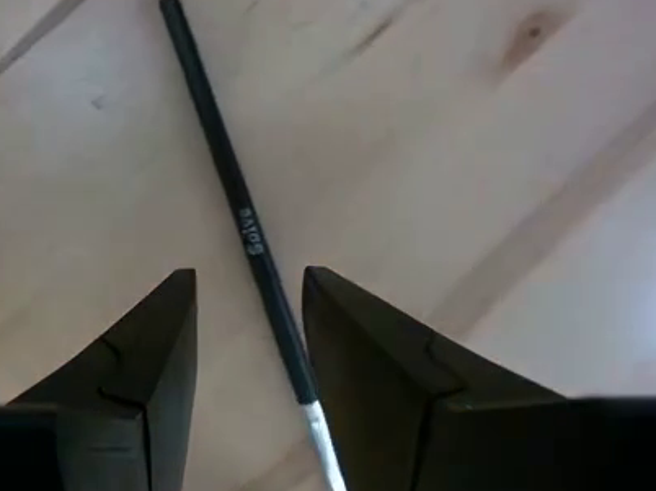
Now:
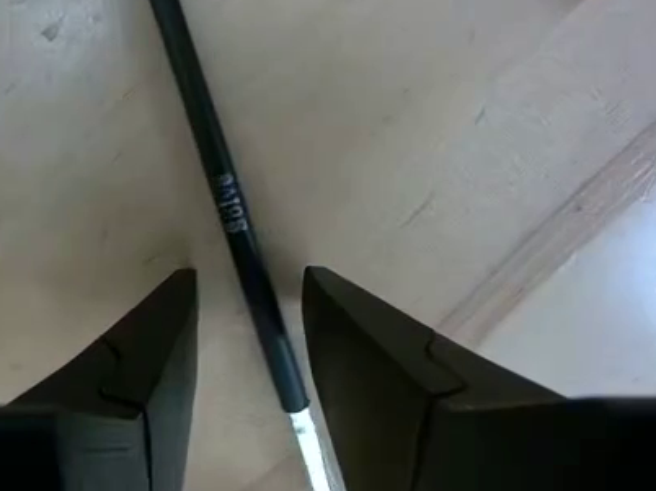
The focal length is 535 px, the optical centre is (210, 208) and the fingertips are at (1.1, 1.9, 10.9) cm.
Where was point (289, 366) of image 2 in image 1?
[302, 362]
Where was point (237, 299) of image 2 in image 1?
[256, 305]
